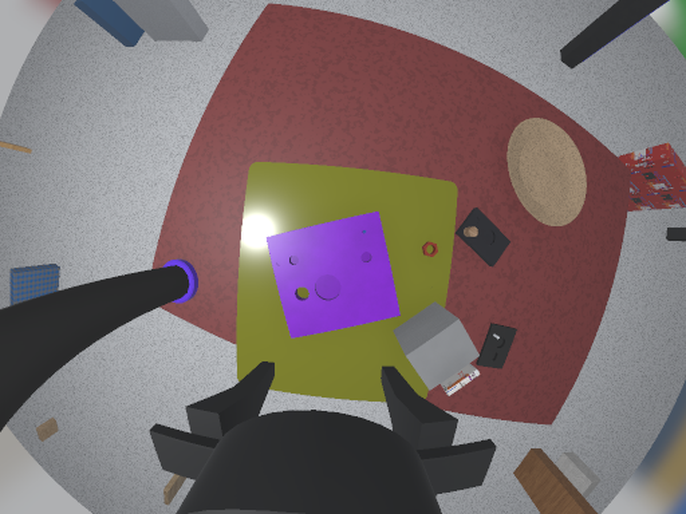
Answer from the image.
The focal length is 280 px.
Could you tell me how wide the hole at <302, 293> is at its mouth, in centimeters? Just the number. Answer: 2.6
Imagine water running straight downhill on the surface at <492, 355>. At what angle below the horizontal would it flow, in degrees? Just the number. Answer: 1
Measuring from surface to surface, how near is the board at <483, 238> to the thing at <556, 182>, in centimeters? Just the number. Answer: 7.4
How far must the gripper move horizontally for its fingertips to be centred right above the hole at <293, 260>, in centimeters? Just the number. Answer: 9.1
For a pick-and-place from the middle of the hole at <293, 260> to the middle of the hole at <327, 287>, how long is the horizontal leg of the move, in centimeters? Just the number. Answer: 7.6
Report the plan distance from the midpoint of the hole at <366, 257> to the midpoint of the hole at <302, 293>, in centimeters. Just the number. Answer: 13.1
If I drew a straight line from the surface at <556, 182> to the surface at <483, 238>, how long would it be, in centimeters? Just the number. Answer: 24.8
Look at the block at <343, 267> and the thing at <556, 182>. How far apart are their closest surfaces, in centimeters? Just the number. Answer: 27.9
